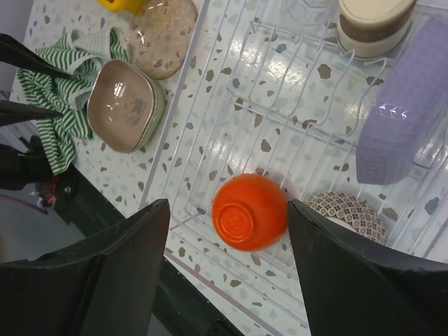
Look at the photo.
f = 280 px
hmm, the patterned bowl at column 338, row 206... left of my hand or right?
a) left
b) right
b) right
The tan plate at column 161, row 31 left of the gripper?
a) No
b) Yes
b) Yes
Figure out the distance from the fingertips to the orange bowl at column 249, row 204.
a) 7.7 inches
b) 3.7 inches
a) 7.7 inches
Teleop check — nudging the hand 8 inches forward, would it still be short of the tan plate at column 161, row 31?
a) No
b) Yes
b) Yes
How far does the hand have to reach forward to get level with the patterned bowl at column 338, row 206?
a) 1.6 inches
b) 3.4 inches
b) 3.4 inches
